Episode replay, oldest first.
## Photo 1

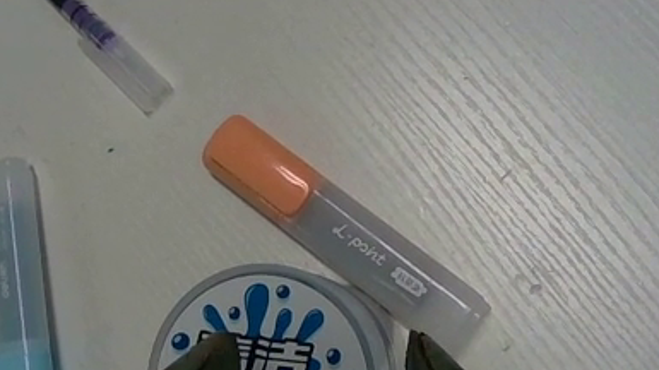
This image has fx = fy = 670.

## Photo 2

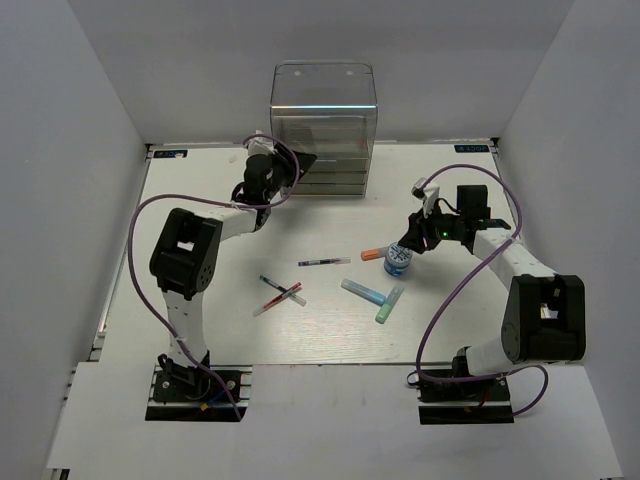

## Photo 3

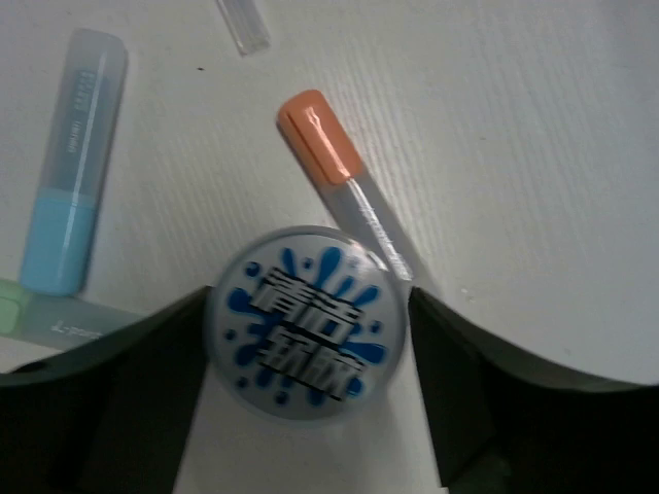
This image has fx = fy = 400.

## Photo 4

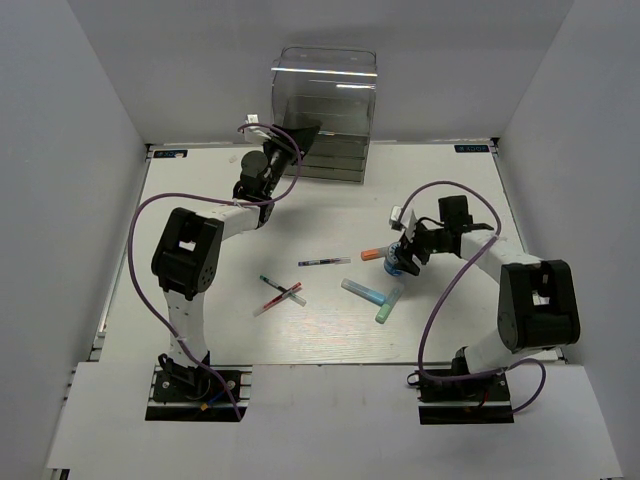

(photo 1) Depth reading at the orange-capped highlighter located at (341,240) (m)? About 0.235 m.
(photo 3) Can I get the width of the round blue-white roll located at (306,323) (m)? About 0.061 m.
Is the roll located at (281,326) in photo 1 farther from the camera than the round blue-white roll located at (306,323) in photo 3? Yes.
